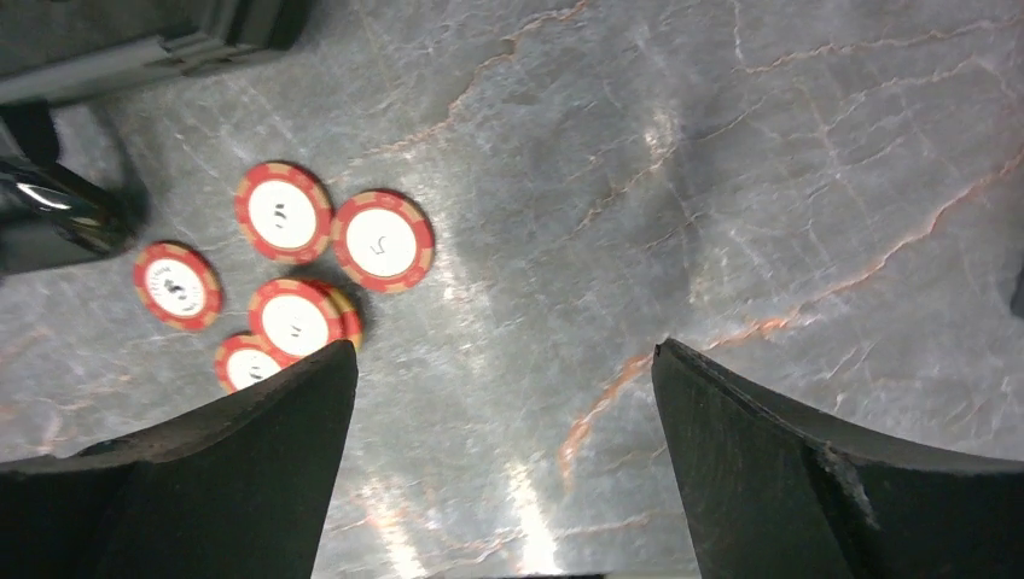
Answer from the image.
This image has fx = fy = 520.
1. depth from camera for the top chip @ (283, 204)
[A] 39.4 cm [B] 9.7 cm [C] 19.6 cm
C
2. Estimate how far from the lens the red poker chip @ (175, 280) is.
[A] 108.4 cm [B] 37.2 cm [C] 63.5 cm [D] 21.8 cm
D
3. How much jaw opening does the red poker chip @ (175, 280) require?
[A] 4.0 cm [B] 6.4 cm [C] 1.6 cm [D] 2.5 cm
A
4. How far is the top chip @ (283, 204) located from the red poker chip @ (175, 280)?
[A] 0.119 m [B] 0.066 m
B
